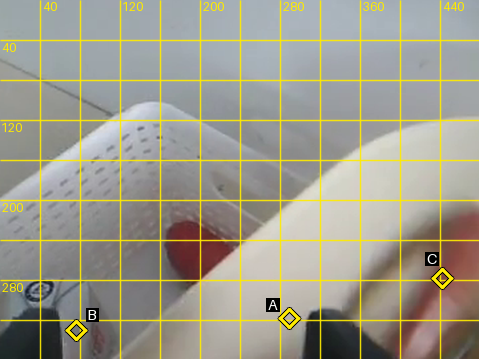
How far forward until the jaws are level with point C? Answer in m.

0.11 m

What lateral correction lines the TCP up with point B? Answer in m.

Left by 0.05 m

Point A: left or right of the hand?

Right

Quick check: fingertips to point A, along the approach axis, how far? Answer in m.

0.08 m

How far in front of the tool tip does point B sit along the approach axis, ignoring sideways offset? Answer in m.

0.16 m

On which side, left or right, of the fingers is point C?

Right

